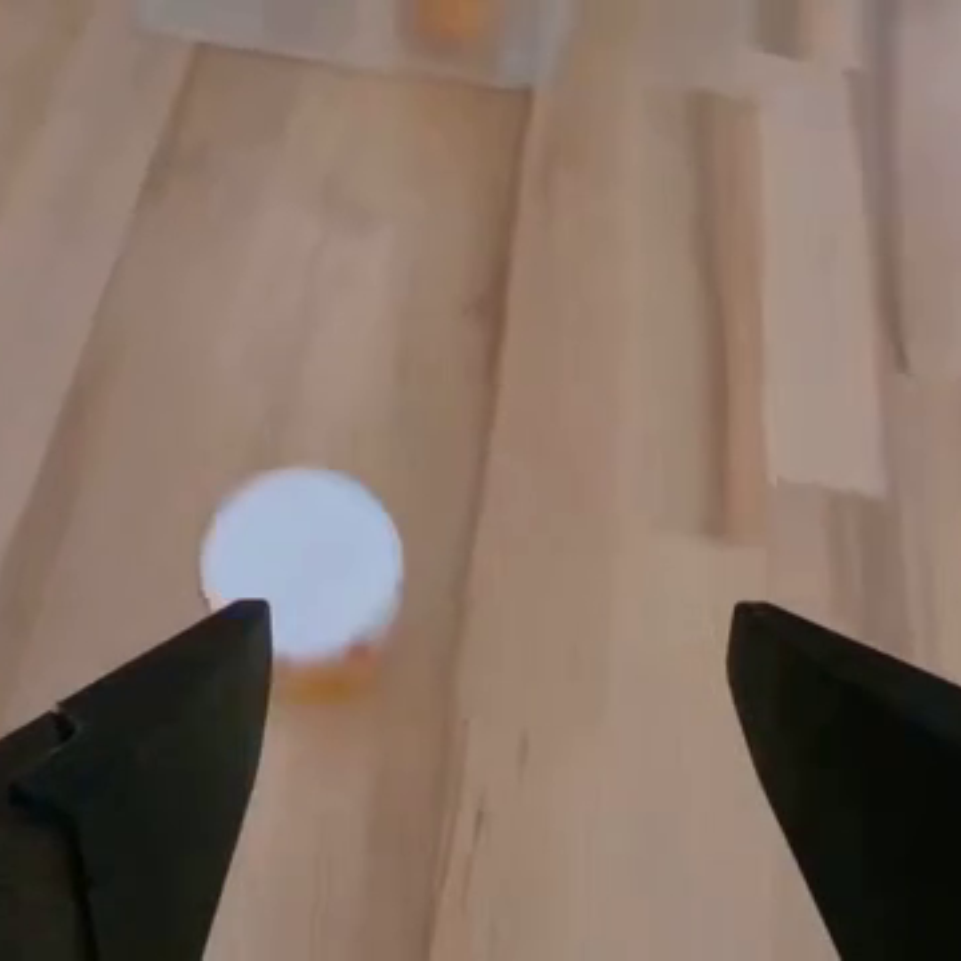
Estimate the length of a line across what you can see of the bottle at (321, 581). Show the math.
True size: about 4.8 cm
Endpoints: (238, 489), (377, 644)
Size in pixels = sqrt((377 - 238)^2 + (644 - 489)^2) = 208 px
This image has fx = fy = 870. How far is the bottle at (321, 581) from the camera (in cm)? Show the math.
Depth = focal length * true size / size in pixels = 870 * 4.8 / 208 = 20.1 cm
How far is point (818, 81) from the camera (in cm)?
36.7
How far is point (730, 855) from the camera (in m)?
0.239
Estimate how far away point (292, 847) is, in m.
0.231
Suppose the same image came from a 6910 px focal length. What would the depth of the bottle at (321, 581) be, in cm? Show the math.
Depth = focal length * true size / size in pixels = 6910 * 4.8 / 208 = 159.5 cm
